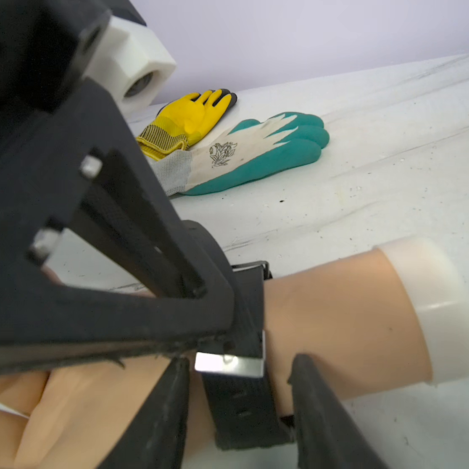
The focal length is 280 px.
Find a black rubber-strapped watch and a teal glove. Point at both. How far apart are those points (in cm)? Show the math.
Black rubber-strapped watch: at (249, 425), depth: about 9.2 cm
Teal glove: at (257, 149), depth: about 29.8 cm
Offset in the image plane: about 12.7 cm
Depth offset = 29.8 - 9.2 = 20.6 cm
Straight-line distance = sqrt(offset in the image plane^2 + depth offset^2) = sqrt(12.7^2 + 20.6^2) = 24.2 cm
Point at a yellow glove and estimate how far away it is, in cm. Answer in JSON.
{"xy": [185, 121], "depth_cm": 44.0}
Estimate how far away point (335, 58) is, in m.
0.494
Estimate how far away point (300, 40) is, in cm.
49.8
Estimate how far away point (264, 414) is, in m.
0.092
